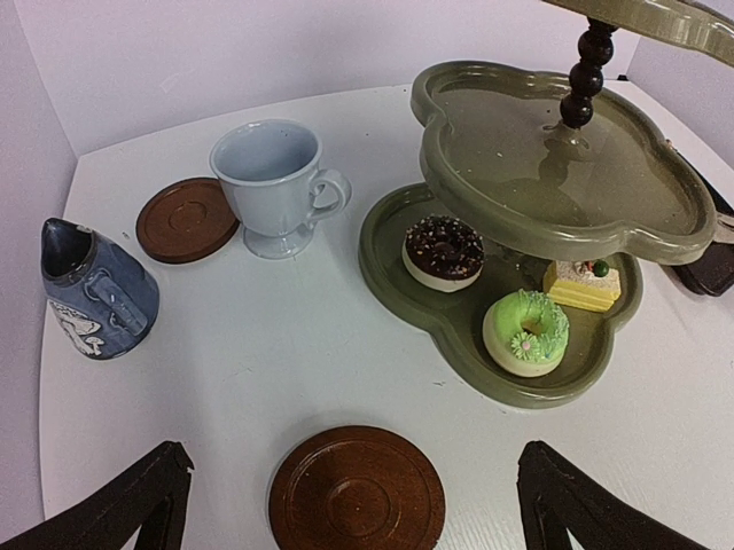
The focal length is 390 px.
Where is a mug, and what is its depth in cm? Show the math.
Location: (264, 163)
Edge pixels: (238, 127), (313, 236)
Size in the image = √((313 - 238)² + (236 - 127)²) = 132 px
Physical size ≈ 11.5 cm
Distance = focal length · physical size / size in the image = 390 · 11.5 / 132 = 34.0 cm
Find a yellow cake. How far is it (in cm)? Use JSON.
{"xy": [571, 285], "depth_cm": 29.3}
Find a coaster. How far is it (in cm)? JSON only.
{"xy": [358, 487], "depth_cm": 21.9}
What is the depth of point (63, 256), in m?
0.25
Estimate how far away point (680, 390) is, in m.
0.26
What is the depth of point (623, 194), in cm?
20.7
